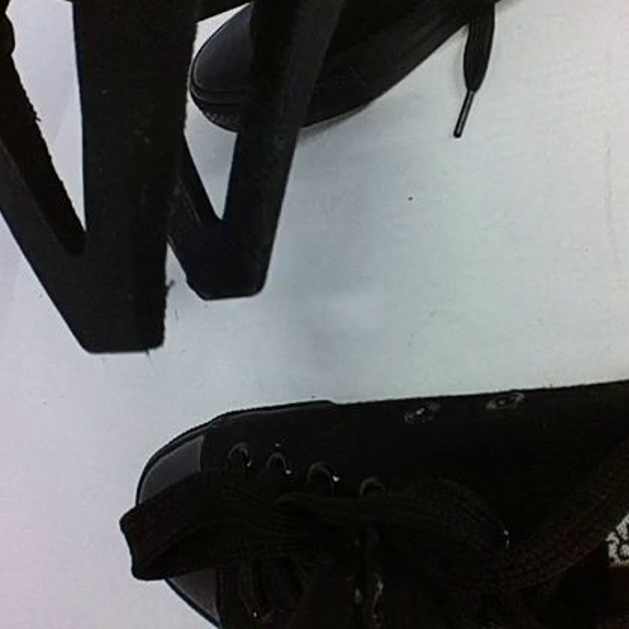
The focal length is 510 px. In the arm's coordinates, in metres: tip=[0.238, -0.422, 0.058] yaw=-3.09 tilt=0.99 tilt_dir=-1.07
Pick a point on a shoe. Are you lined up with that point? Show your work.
Shoe: pixel (465, 509)
Spot straight below the gripper: (480, 498)
Error right in the picture ≈ 0.016 m (as if seen from straight overhead; perspective puts the point's pixel left of the landing spot)
Error up in the picture ≈ 0.001 m
Picture right, in the arm's axes = (cos(yaw), sin(yaw)) = (cos(-3.09), sin(-3.09)) = (-0.999, -0.052)
Picture up, in the arm's axes = (-sin(yaw), cos(yaw)) = (0.052, -0.999)
Move = error right × picture right + error up × picture up = 0.016 × (-0.999, -0.052) + 0.001 × (0.052, -0.999) = (-0.016, -0.002) m
New position = tip + move = (0.238, -0.422) + (-0.016, -0.002) = (0.222, -0.424) m
Length of the move = √((-0.016)² + (-0.002)²) = 0.016 m
Lined up (within 0.02 m)? 0.016 < 0.02, so yes
